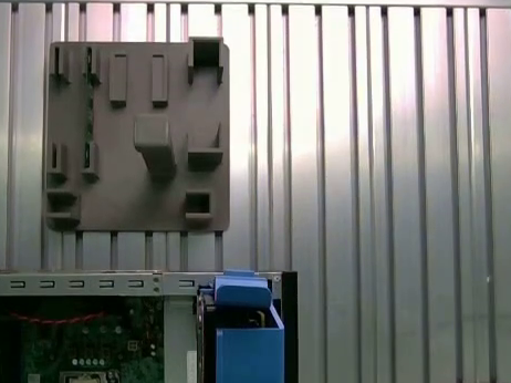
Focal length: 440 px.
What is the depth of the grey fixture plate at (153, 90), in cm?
50.6
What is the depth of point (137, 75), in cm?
49.7
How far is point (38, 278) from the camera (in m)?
0.323
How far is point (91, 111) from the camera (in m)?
0.490
